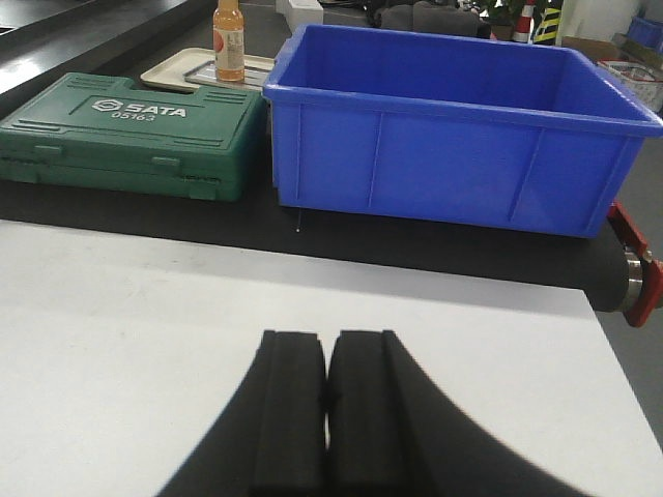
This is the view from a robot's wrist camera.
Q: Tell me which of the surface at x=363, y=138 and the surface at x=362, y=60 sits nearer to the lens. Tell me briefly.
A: The surface at x=363, y=138, it seems.
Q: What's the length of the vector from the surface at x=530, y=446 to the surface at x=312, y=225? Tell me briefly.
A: That's roughly 36.7 centimetres.
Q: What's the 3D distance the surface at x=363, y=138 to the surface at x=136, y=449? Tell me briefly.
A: Estimated: 41.3 centimetres.
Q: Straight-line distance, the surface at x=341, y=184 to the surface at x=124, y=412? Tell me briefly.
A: Close to 36.6 centimetres.
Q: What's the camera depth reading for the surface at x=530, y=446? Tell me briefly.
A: About 46.7 centimetres.
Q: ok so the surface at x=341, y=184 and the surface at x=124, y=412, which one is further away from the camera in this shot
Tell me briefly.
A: The surface at x=341, y=184 is deeper.
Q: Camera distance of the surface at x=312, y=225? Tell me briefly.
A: The surface at x=312, y=225 sits about 69.2 centimetres away.
